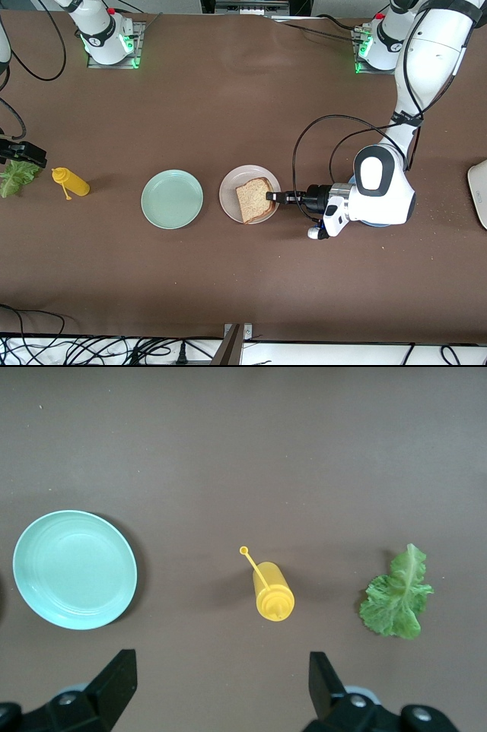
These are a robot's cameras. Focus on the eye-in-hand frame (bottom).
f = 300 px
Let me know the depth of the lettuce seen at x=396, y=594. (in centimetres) 49.1 centimetres
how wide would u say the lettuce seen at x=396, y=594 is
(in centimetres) 10.2 centimetres
